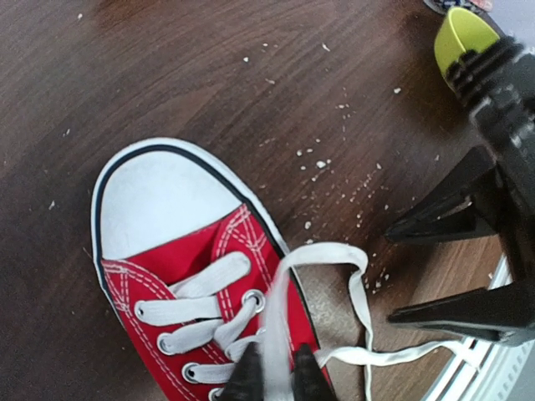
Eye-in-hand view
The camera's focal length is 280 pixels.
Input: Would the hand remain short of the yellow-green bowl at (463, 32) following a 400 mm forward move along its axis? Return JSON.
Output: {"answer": false}
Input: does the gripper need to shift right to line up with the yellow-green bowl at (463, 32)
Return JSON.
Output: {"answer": true}
